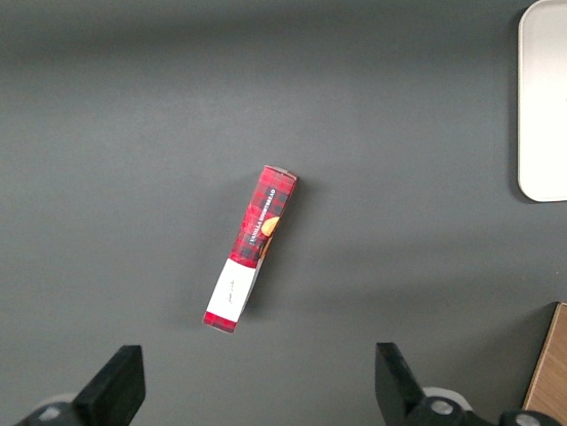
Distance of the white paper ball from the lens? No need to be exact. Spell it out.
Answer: not in frame
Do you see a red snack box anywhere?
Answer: yes
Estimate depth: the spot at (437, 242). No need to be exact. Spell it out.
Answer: five hundred sixty millimetres
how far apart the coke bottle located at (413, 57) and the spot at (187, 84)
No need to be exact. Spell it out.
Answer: not in this picture
